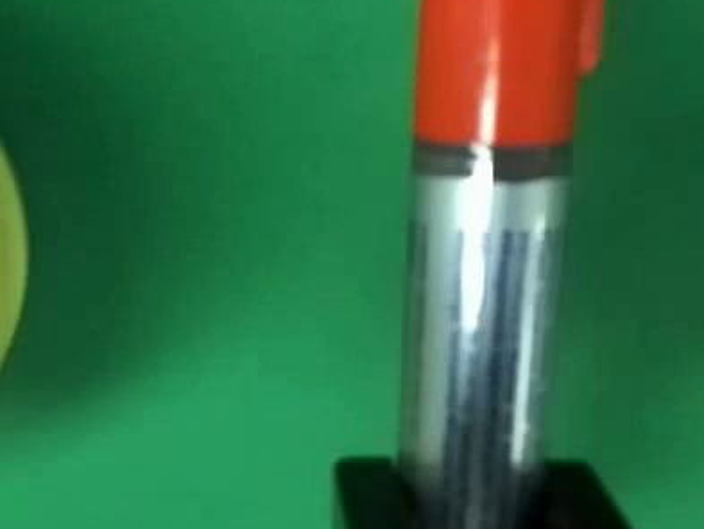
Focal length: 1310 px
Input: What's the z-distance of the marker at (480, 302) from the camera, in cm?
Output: 15.4 centimeters
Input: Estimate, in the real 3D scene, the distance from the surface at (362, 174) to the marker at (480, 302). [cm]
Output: 6.3 centimeters
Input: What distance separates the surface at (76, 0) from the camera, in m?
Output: 0.202 meters
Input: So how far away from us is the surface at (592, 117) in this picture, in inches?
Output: 8.2 inches
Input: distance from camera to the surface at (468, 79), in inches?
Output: 5.9 inches
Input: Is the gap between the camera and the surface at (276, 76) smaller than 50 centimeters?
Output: yes
